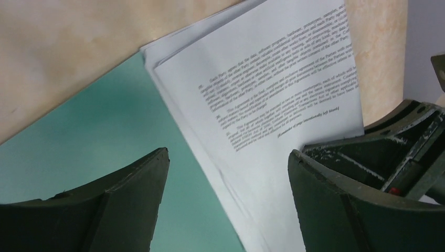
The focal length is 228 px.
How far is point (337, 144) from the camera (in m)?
0.231
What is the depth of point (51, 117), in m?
0.157
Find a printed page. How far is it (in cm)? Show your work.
Pixel: (273, 99)
Endpoints: (198, 160), (358, 88)
Apparent span = √((358 - 198)² + (160 - 88)²) = 175 px
Actual span ≈ 18.0 cm
Depth = focal length · actual span / apparent span = 228 · 18.0 / 175 = 23.5 cm
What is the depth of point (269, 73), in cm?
22.6
